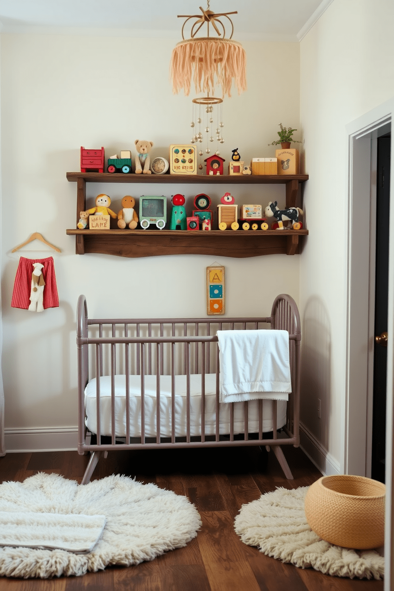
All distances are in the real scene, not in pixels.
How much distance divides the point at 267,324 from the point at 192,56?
1662 mm

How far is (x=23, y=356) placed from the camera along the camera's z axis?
3.07 m

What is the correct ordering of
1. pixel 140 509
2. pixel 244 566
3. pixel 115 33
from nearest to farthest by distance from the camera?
pixel 244 566
pixel 140 509
pixel 115 33

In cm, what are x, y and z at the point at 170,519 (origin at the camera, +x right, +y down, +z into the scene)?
(-11, 94, 218)

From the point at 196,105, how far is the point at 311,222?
0.97 m

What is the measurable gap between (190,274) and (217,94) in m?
1.08

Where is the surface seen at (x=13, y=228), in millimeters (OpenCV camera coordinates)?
(-1069, -393, 3018)

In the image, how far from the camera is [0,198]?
9.73ft

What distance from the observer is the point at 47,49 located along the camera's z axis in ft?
9.74

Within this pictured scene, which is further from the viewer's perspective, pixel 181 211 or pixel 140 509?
pixel 181 211

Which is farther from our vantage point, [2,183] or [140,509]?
[2,183]

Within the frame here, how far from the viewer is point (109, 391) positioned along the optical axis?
263 centimetres

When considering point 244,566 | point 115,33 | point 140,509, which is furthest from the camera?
point 115,33

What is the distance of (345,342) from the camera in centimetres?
239

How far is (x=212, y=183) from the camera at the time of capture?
122 inches

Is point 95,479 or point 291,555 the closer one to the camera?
point 291,555

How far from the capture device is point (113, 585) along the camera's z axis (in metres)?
1.80

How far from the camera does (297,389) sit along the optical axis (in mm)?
2643

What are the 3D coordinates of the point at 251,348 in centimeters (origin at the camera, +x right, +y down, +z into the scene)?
(27, 26, 253)

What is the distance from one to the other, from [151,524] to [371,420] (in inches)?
42.9

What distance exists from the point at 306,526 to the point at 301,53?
8.48 feet

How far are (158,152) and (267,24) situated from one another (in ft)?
3.08

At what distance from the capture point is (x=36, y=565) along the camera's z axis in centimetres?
185
